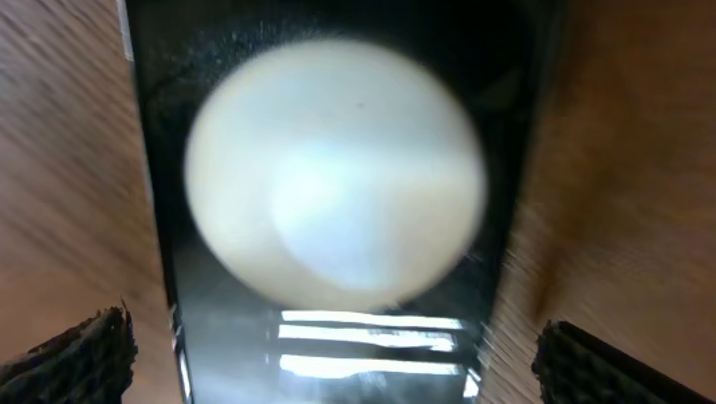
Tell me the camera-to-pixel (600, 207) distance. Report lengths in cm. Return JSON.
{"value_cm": 9.3}
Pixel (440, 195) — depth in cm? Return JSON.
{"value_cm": 8.6}
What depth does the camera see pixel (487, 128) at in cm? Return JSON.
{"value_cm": 8.2}
